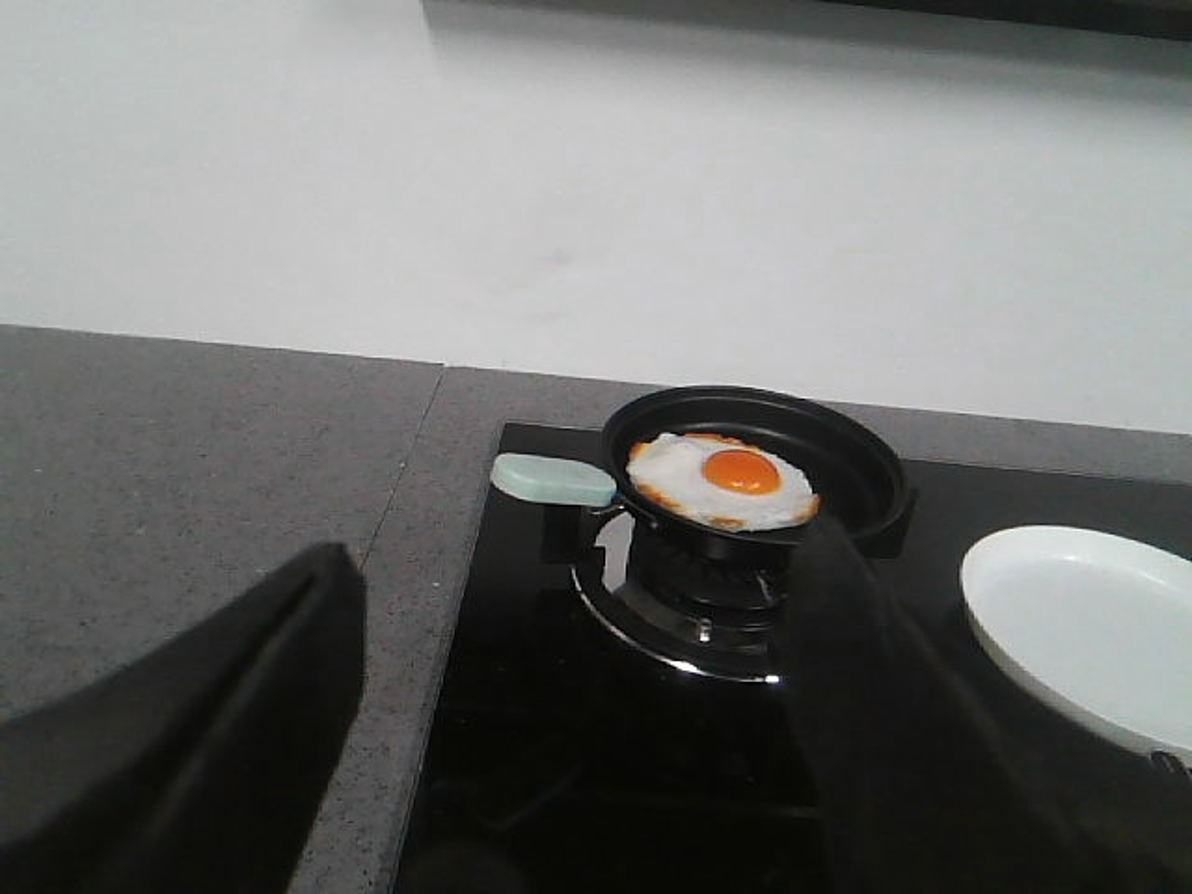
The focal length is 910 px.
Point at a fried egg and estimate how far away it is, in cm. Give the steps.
Pixel: (714, 479)
Edges: (630, 461), (819, 503)
Size in pixels = √((819 − 630)² + (503 − 461)²) = 194 px
True size ≈ 10.5 cm
Depth = focal length × true size / size in pixels = 910 × 10.5 / 194 = 49.3 cm
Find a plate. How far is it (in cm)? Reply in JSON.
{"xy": [1083, 613], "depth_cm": 53.6}
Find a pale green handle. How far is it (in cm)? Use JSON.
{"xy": [535, 479], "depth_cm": 40.3}
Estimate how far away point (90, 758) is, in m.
0.066
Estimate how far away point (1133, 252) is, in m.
0.725
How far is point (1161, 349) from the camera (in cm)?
76.4
